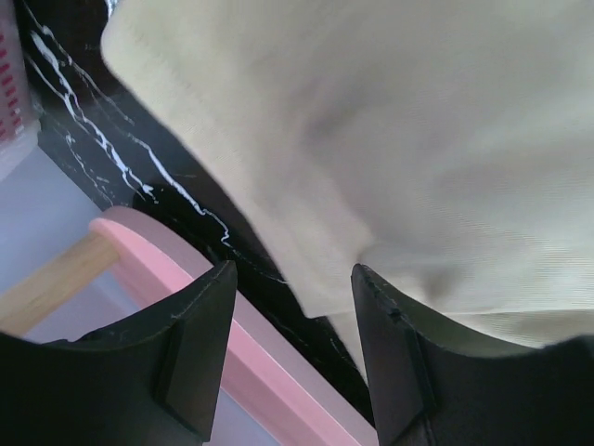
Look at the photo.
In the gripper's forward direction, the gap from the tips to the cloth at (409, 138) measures 1.0 centimeters.
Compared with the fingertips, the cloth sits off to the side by 3.6 centimeters to the right.
